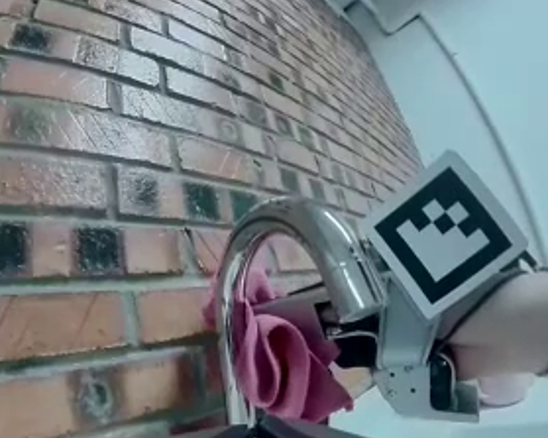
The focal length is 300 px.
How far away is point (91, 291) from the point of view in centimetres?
21.2

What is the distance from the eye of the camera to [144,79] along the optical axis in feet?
1.131

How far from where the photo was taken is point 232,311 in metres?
0.205

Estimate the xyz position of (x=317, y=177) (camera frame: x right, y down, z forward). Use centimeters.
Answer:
(8.0, -7.7, 55.6)

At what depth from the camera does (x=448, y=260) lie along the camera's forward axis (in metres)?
0.139

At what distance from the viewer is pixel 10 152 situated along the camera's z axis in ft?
0.663

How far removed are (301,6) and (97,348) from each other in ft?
4.093

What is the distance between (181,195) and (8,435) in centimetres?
27.1

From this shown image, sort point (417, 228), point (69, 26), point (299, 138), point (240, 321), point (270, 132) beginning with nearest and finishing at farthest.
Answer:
point (417, 228) → point (240, 321) → point (69, 26) → point (270, 132) → point (299, 138)

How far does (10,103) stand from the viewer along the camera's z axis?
0.215m

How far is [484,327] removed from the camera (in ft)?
0.479

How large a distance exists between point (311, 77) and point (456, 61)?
44.72 inches

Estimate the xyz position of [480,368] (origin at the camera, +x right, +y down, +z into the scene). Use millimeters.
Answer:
(131, 87, 151)

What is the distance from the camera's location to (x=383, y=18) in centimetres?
167.1

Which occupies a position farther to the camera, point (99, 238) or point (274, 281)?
point (274, 281)

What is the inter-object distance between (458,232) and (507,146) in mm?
1460

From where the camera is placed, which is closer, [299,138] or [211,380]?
[211,380]

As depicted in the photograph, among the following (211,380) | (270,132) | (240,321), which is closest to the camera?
(240,321)

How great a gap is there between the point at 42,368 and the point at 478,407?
302 mm

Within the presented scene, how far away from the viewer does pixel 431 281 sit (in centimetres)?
14.1

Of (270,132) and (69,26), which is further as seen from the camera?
(270,132)

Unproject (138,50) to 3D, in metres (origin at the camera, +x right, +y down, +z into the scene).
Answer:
(-0.172, -0.230, 0.356)

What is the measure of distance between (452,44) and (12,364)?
1969mm
